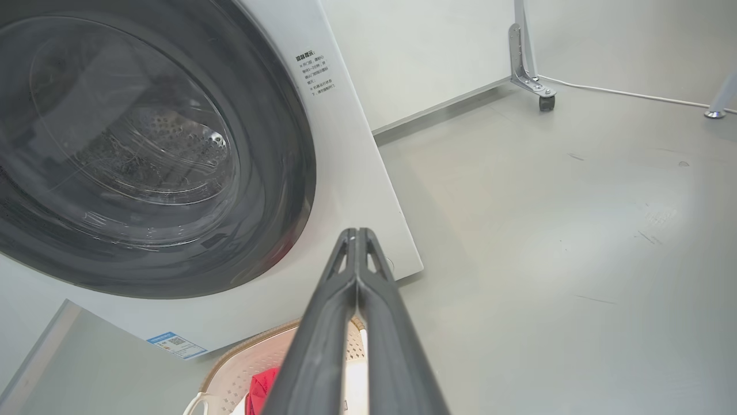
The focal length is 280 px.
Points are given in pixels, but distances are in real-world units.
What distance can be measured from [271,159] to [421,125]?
0.97m

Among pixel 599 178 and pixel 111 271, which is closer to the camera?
pixel 111 271

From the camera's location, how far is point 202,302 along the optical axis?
0.56 m

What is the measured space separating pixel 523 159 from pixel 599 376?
1.905ft

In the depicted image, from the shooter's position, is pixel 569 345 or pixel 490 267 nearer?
pixel 569 345

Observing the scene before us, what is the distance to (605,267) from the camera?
49.4 cm

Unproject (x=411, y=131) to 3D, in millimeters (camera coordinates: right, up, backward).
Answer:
(184, 413, -1194)

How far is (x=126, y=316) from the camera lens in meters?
0.54

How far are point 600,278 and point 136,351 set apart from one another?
1.21 metres

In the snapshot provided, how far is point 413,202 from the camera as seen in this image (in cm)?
84.4

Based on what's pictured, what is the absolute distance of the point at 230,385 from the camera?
48.9cm

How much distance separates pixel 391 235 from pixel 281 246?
0.20 m

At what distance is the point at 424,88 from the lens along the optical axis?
979 mm

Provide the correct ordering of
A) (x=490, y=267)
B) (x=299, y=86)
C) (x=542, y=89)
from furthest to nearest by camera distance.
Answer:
(x=542, y=89) → (x=490, y=267) → (x=299, y=86)

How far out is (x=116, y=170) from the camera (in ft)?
1.35

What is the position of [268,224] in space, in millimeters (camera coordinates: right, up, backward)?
(-148, 7, -419)

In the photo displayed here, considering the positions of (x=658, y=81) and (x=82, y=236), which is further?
(x=658, y=81)

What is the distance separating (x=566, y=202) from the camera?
2.062ft

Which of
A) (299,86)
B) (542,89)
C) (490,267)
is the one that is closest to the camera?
(299,86)

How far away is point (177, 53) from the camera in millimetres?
304

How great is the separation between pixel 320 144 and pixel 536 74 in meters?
1.02

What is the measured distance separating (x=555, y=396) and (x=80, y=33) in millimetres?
739

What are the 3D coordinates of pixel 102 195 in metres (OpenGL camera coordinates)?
(-0.405, 0.051, -0.418)
